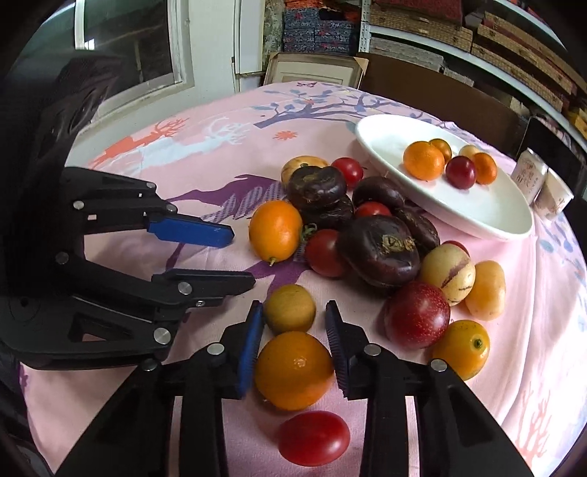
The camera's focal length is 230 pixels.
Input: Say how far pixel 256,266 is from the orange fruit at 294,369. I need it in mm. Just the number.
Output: 80
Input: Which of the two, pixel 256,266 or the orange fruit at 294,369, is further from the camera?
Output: pixel 256,266
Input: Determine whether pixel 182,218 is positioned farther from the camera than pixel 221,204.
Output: No
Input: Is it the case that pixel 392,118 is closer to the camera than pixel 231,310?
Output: No
